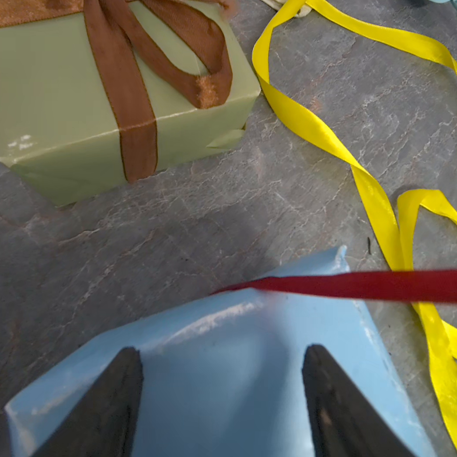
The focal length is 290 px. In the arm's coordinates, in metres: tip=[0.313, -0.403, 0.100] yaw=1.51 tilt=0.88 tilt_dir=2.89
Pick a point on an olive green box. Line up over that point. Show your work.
Olive green box: at (53, 129)
Where the gripper would land: (184, 348)
Gap right in the picture ≈ -0.069 m
Gap up in the picture ≈ 0.088 m
Picture right, in the arm's axes = (cos(yaw), sin(yaw)) = (cos(1.51), sin(1.51)) = (0.061, 0.998)
Picture up, in the arm's axes = (-sin(yaw), cos(yaw)) = (-0.998, 0.061)
Move = gap right * picture right + gap up * picture up = -0.069 * (0.061, 0.998) + 0.088 * (-0.998, 0.061) = (-0.092, -0.063) m
Target = tip + move = (0.313, -0.403) + (-0.092, -0.063) = (0.221, -0.466) m
Length of the move = sqrt((-0.092)^2 + (-0.063)^2) = 0.112 m
Already lined up (within 0.02 m)? 0.112 >= 0.02, so no
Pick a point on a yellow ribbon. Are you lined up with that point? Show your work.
Yellow ribbon: at (452, 344)
Where the gripper would land: (184, 348)
Gap right in the picture ≈ 0.177 m
Gap up in the picture ≈ -0.001 m
Picture right, in the arm's axes = (cos(yaw), sin(yaw)) = (cos(1.51), sin(1.51)) = (0.061, 0.998)
Picture up, in the arm's axes = (-sin(yaw), cos(yaw)) = (-0.998, 0.061)
Move = gap right * picture right + gap up * picture up = 0.177 * (0.061, 0.998) + (-0.001) * (-0.998, 0.061) = (0.012, 0.177) m
Target = tip + move = (0.313, -0.403) + (0.012, 0.177) = (0.325, -0.226) m
Length of the move = sqrt(0.012^2 + 0.177^2) = 0.177 m
Lined up (within 0.02 m)? 0.177 >= 0.02, so no
